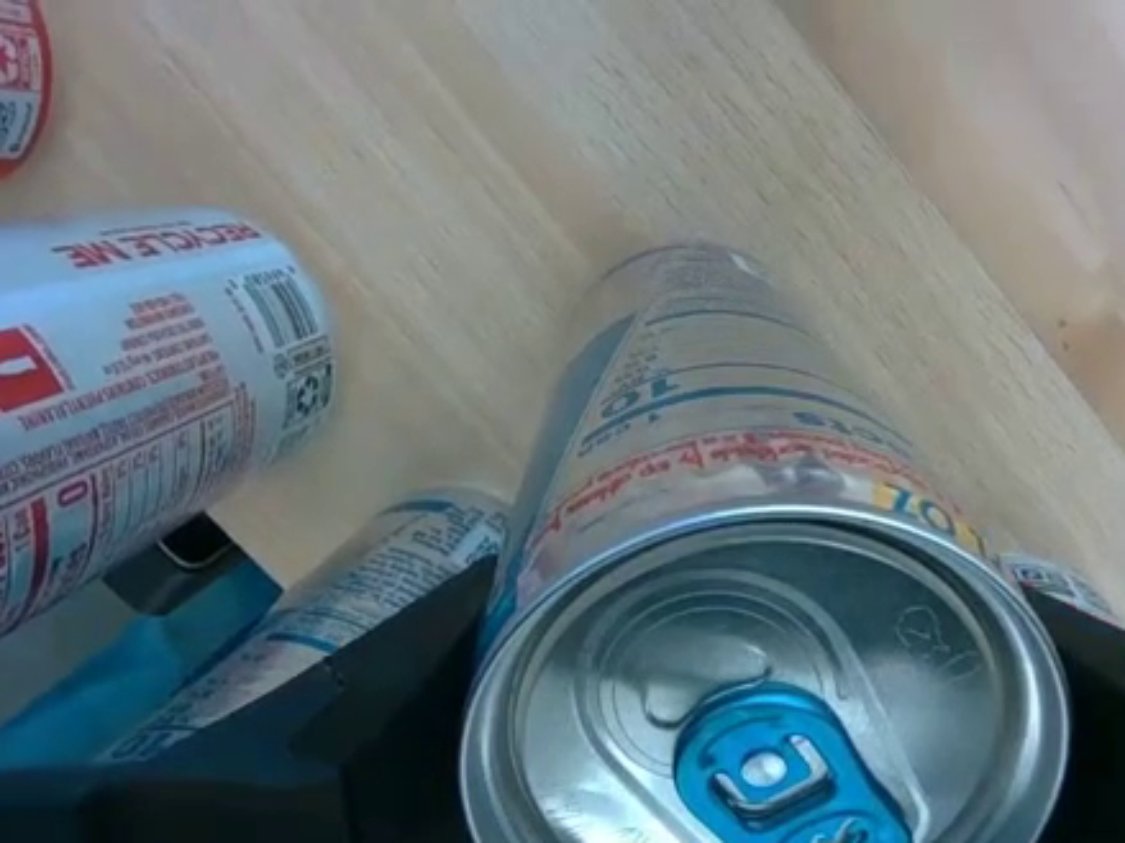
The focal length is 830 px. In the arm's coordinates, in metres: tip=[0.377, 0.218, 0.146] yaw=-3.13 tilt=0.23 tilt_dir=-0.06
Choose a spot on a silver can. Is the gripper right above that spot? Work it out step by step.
Silver can: pixel (764, 744)
Where the gripper would land: (735, 603)
Offset right in the picture ≈ 0.007 m
Offset up in the picture ≈ 0.009 m (as if seen from straight overhead; perspective puts the point's pixel below the landing spot)
Picture right, in the arm's axes = (cos(yaw), sin(yaw)) = (cos(-3.13), sin(-3.13)) = (-1.000, -0.012)
Picture up, in the arm's axes = (-sin(yaw), cos(yaw)) = (0.012, -1.000)
Move = offset right × picture right + offset up × picture up = 0.007 × (-1.000, -0.012) + 0.009 × (0.012, -1.000) = (-0.007, -0.009) m
Target = tip + move = (0.377, 0.218) + (-0.007, -0.009) = (0.370, 0.209) m
Distance to move = √((-0.007)² + (-0.009)²) = 0.011 m
Lined up (within 0.02 m)? 0.011 < 0.02, so yes
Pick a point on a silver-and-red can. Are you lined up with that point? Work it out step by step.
Silver-and-red can: pixel (88, 357)
Where the gripper would land: (735, 603)
Offset right in the picture ≈ -0.106 m
Offset up in the picture ≈ 0.025 m
Picture right, in the arm's axes = (cos(yaw), sin(yaw)) = (cos(-3.13), sin(-3.13)) = (-1.000, -0.012)
Picture up, in the arm's axes = (-sin(yaw), cos(yaw)) = (0.012, -1.000)
Move = offset right × picture right + offset up × picture up = -0.106 × (-1.000, -0.012) + 0.025 × (0.012, -1.000) = (0.106, -0.024) m
Target = tip + move = (0.377, 0.218) + (0.106, -0.024) = (0.483, 0.194) m
Distance to move = √(0.106² + (-0.024)²) = 0.109 m
Lined up (within 0.02 m)? 0.109 ≥ 0.02, so no
